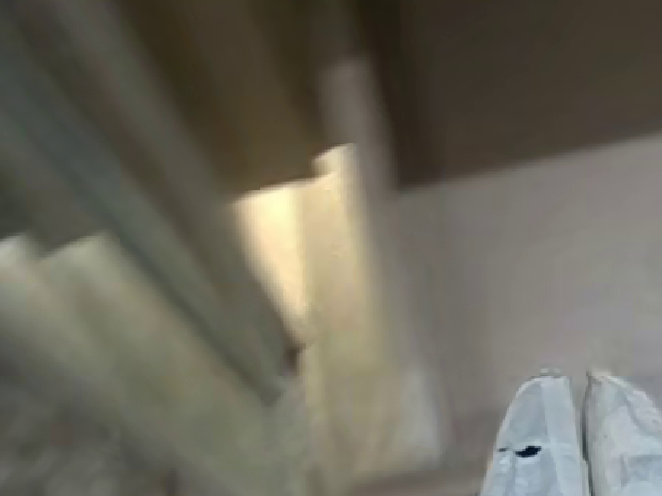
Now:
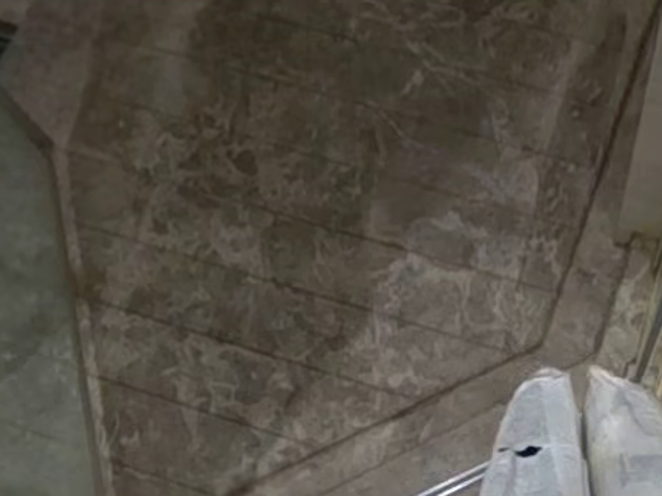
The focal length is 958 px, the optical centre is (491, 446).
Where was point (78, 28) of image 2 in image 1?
out of view
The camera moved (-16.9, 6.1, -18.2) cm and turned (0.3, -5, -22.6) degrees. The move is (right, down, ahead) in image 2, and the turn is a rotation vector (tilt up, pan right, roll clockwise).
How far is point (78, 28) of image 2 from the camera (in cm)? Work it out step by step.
Match in image 1: out of view, so can't triangulate
Depth by eye: about 104.8 cm
